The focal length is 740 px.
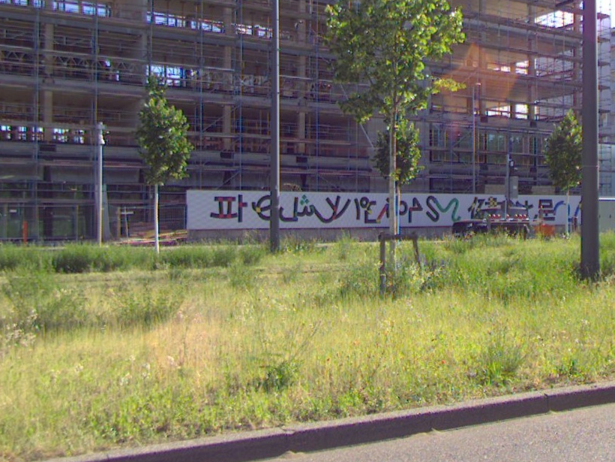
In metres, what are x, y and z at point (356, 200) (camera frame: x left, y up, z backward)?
(-3.06, 1.75, -44.80)

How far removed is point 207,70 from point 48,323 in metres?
39.8

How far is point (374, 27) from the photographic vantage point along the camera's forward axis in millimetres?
11486

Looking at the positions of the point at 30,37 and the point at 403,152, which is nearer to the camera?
the point at 403,152

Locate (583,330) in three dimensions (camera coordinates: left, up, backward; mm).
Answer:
(-2572, -891, -6722)

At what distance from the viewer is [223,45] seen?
4805 cm

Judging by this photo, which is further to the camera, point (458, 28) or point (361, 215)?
point (361, 215)

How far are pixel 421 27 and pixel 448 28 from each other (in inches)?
16.8

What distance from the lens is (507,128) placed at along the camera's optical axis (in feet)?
194

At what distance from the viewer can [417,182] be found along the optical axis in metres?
55.2

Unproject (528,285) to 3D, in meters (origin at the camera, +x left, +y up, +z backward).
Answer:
(-3.12, -0.74, -10.21)

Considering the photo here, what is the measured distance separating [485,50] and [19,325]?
212 ft

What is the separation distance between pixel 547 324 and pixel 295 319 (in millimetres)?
2814

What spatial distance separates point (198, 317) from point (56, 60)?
38.6 m

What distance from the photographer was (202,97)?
158 ft

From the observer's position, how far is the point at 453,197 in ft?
158

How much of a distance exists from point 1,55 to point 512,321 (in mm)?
40999

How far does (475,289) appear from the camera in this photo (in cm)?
1016

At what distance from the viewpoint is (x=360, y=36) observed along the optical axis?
1170 centimetres

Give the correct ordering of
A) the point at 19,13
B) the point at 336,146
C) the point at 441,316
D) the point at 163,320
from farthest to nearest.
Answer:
the point at 336,146 > the point at 19,13 > the point at 163,320 > the point at 441,316

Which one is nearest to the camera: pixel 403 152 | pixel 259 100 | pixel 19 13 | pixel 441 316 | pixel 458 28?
pixel 441 316

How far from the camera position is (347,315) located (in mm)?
8780

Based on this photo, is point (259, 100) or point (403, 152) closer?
point (403, 152)
